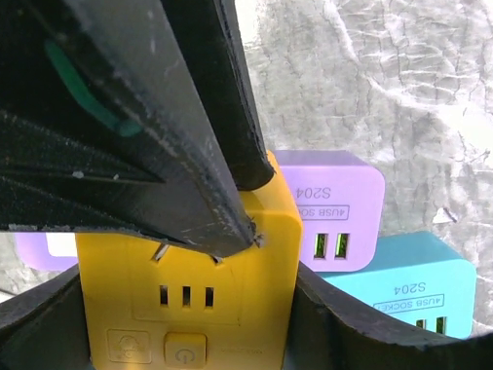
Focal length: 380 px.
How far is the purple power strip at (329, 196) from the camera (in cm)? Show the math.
Actual span ≈ 5.4 cm
Edges: (329, 151), (329, 271)
Span in the image = 271 − 151 = 120 px
Distance from the camera = focal length × actual span / span in the image = 380 × 5.4 / 120 = 17.1 cm
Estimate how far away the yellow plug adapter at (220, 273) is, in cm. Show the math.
Actual span ≈ 5.9 cm
Edges: (83, 292), (297, 264)
Span in the image = √((297 − 83)² + (292 − 264)²) = 216 px
Distance from the camera = focal length × actual span / span in the image = 380 × 5.9 / 216 = 10.4 cm
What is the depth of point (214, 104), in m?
0.073
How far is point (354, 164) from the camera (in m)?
0.158
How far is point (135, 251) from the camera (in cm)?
10.2
